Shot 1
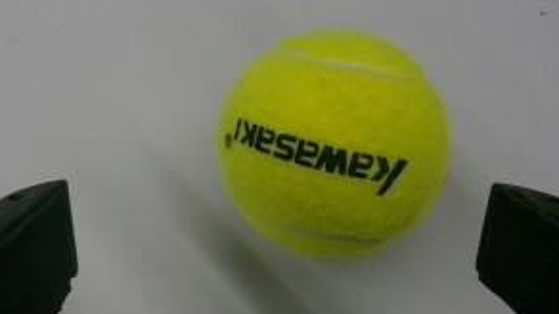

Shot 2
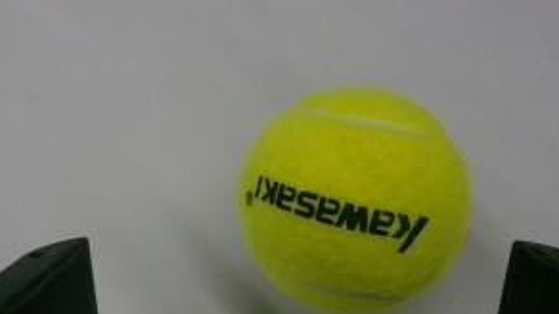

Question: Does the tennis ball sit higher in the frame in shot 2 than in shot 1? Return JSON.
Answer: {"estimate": "no"}

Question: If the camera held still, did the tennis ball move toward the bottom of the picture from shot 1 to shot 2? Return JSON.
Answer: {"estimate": "yes"}

